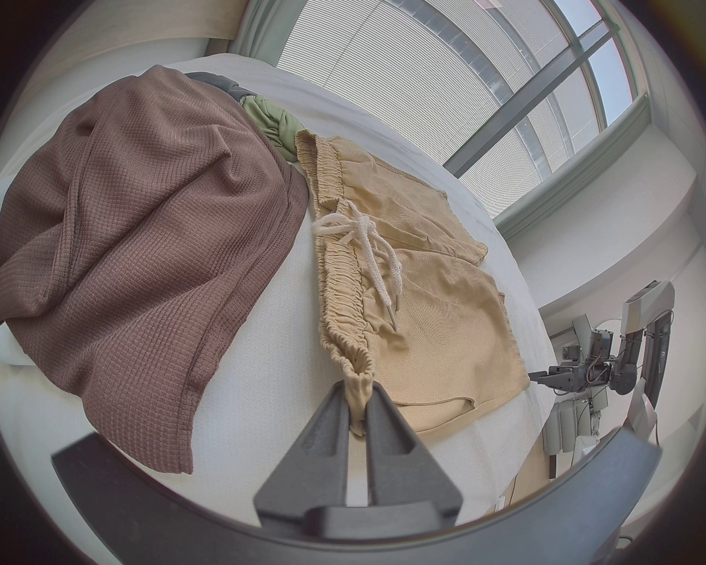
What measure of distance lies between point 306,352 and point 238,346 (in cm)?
4.5

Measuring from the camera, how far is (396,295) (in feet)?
0.54

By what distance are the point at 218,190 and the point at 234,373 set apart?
12.6cm

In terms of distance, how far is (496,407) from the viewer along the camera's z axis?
19.9 centimetres

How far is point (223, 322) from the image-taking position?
9.3cm

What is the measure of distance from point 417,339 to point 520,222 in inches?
82.82

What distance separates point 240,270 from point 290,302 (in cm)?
4.4

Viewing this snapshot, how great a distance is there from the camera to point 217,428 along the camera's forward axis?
0.246ft

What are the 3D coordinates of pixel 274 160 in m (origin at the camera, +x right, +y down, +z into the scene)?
(-0.082, -0.129, 0.170)

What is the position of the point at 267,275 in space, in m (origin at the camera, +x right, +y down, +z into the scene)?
(-0.060, -0.006, 0.129)

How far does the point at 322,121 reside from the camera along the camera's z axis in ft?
1.16

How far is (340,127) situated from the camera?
0.38m

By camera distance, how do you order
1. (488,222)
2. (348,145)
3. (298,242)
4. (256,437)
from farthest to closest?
(488,222), (348,145), (298,242), (256,437)

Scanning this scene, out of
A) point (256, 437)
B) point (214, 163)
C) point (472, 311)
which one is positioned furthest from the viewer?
point (472, 311)

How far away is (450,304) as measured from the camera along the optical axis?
0.796 feet

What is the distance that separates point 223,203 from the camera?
0.362ft

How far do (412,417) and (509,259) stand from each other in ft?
3.50

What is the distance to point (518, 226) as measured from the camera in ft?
4.78

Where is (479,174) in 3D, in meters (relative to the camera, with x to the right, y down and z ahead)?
(0.997, -0.857, 1.204)

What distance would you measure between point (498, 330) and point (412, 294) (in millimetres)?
223

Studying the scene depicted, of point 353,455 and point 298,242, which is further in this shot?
point 298,242

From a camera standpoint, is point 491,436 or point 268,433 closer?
point 268,433

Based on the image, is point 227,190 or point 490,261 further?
point 490,261
